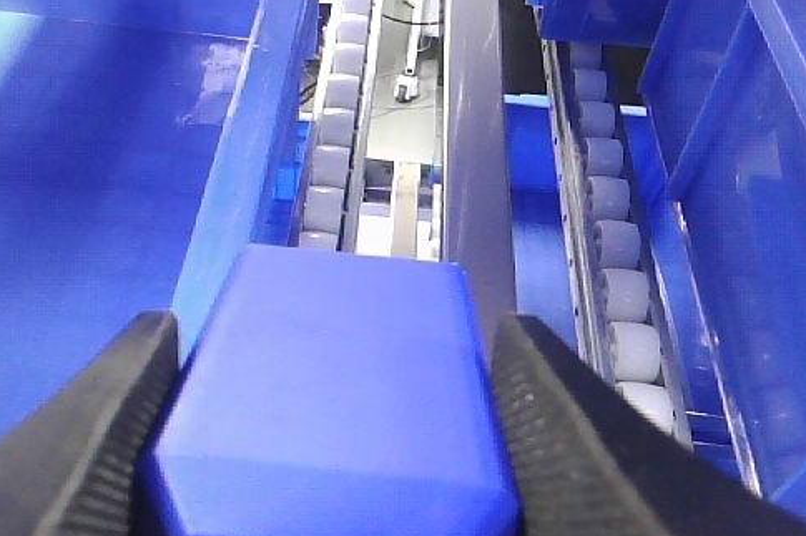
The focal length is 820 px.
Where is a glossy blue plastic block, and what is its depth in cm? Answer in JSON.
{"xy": [328, 460], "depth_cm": 8.5}
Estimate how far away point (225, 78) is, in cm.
55.0
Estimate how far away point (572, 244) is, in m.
0.50
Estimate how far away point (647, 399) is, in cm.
40.7
